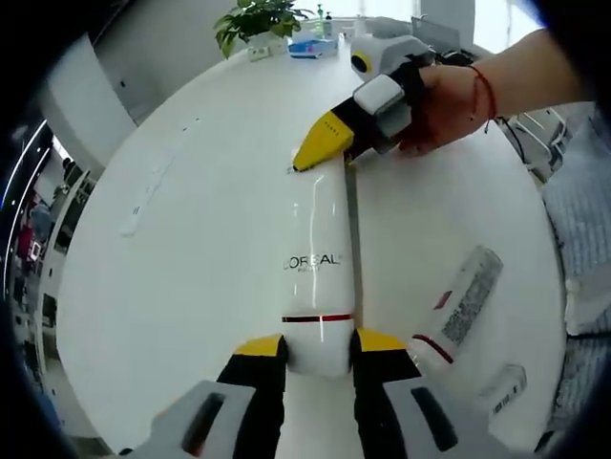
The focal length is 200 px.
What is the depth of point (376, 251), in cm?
14.2
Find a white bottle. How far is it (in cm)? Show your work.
Location: (317, 272)
Edge pixels: (282, 270), (352, 266)
Size in the image = √((352 - 282)² + (270 - 266)²) = 70 px
Physical size ≈ 4.3 cm
Distance = focal length · physical size / size in the image = 200 · 4.3 / 70 = 12.3 cm
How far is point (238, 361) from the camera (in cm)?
7.5
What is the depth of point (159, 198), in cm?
21.3
